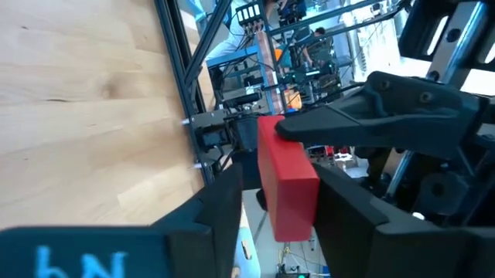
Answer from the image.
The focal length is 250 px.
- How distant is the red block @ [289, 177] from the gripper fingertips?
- Around 0.017 metres to the red block @ [289, 177].
